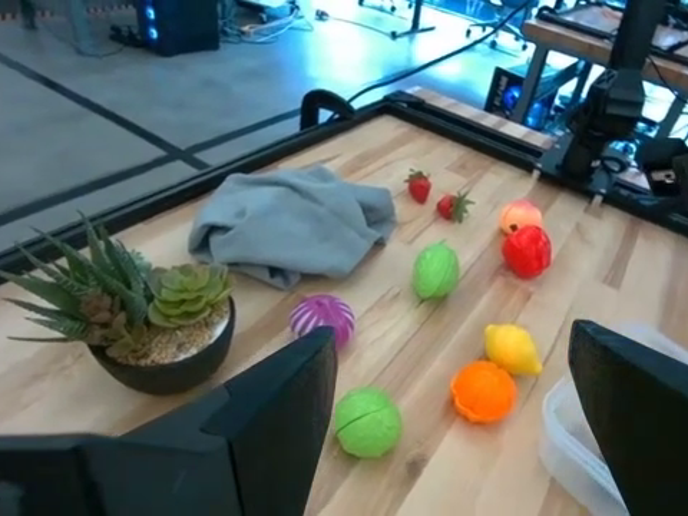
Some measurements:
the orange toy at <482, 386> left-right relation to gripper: right
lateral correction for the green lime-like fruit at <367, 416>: left
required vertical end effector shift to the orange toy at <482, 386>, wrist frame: down 16.9 centimeters
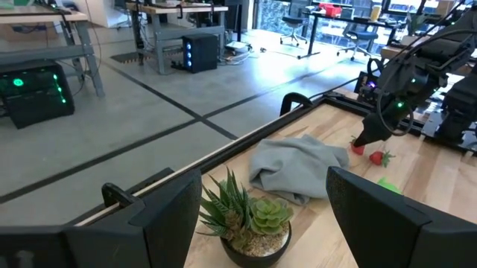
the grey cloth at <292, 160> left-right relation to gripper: right
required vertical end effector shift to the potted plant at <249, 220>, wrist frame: down 15.8 centimeters
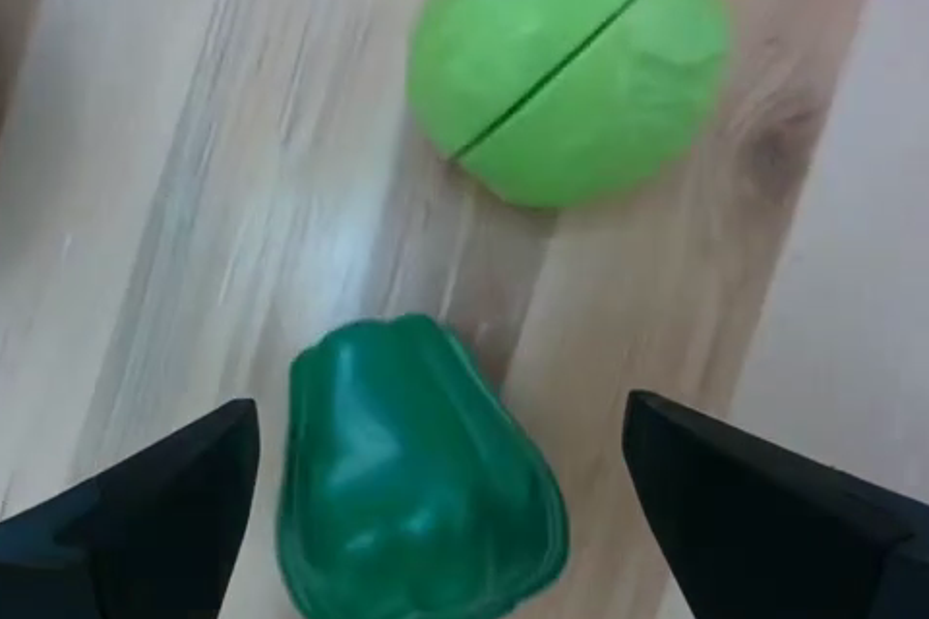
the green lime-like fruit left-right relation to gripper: right
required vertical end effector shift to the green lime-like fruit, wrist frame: up 6.0 centimeters
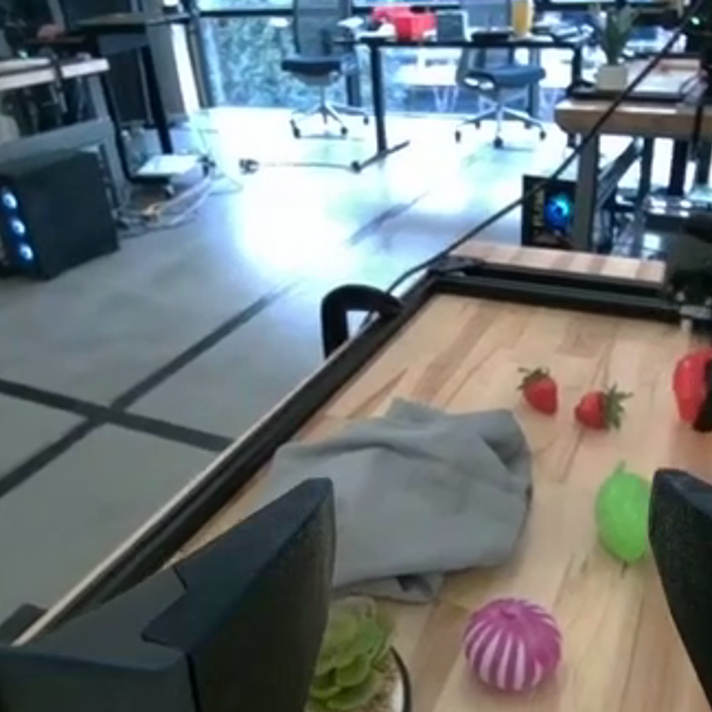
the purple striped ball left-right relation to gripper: right
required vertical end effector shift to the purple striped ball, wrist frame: down 21.4 centimeters
